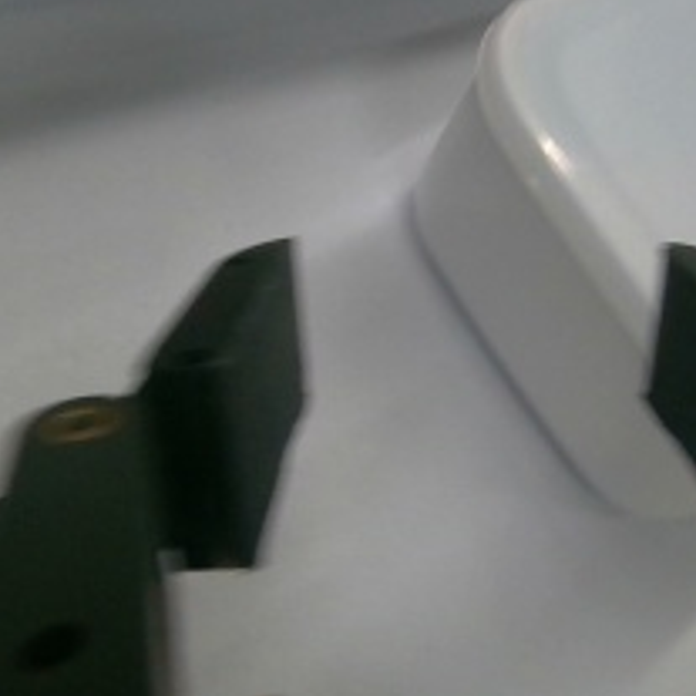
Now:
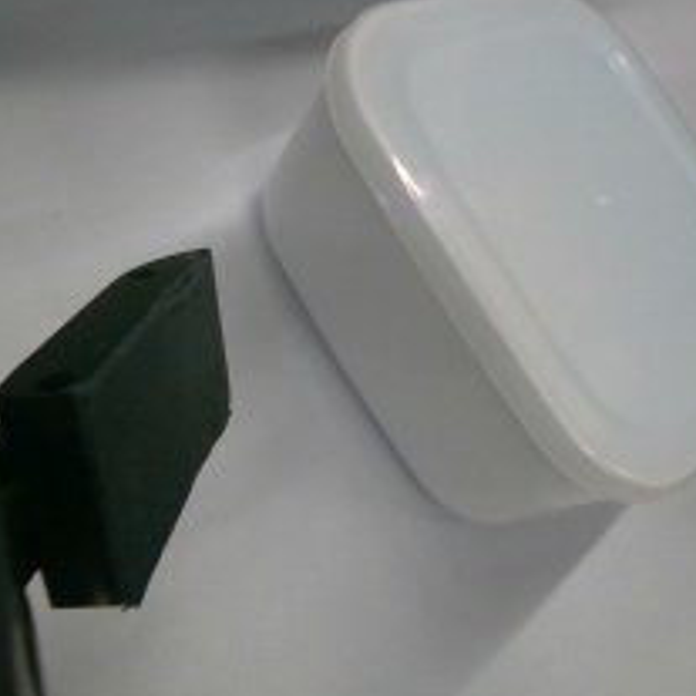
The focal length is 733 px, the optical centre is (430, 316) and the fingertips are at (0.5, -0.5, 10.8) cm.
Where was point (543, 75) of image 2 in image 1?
out of view
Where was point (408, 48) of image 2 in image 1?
[560, 32]
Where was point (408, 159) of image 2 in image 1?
[562, 142]
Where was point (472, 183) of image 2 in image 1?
[626, 160]
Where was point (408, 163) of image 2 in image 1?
[562, 146]
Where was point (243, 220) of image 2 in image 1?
[395, 218]
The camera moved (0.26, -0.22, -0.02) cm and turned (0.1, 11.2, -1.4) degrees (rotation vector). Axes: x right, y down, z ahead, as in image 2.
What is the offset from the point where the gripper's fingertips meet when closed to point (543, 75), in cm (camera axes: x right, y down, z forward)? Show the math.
Match in image 1: out of view, so can't triangulate
Estimated depth ≈ 18.4 cm
Right of the camera = (x − centre x) × depth ÷ focal length = (543 − 430) × 18.4 ÷ 733 = 2.8 cm
Down from the camera = (y − centre y) × depth ÷ focal length = (75 − 316) × 18.4 ÷ 733 = -6.0 cm
From the fingertips = (right, down, depth) − fingertips = (2.8, -6.0, 18.4) − (0.5, -0.5, 10.8) = (2.3, -5.5, 7.6) cm
Between the fingers? no
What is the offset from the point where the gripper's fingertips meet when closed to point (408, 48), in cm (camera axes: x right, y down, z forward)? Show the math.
Match in image 1: (560, 32)
Lens distortion: small, but the point shifts too little to triangulate reliably
Estimated depth ≈ 15.9 cm
Right of the camera = (x − centre x) × depth ÷ focal length = (408 − 430) × 15.9 ÷ 733 = -0.5 cm
Down from the camera = (y − centre y) × depth ÷ focal length = (48 − 316) × 15.9 ÷ 733 = -5.8 cm
From the fingertips = (right, down, depth) − fingertips = (-0.5, -5.8, 15.9) − (0.5, -0.5, 10.8) = (-1.0, -5.3, 5.1) cm
Between the fingers? no
